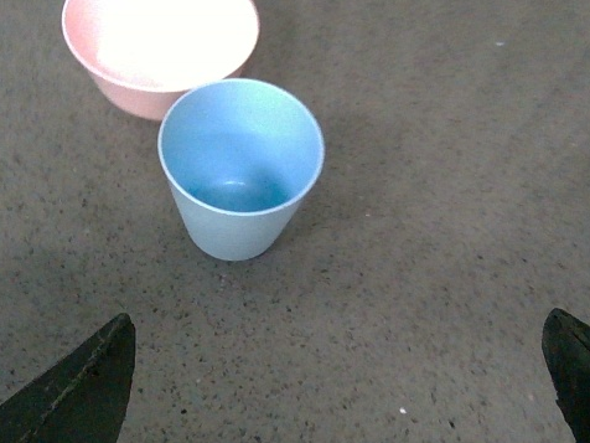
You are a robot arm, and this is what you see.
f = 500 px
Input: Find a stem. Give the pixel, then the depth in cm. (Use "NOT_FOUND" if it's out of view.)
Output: NOT_FOUND
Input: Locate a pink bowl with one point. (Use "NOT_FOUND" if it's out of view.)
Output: (160, 29)
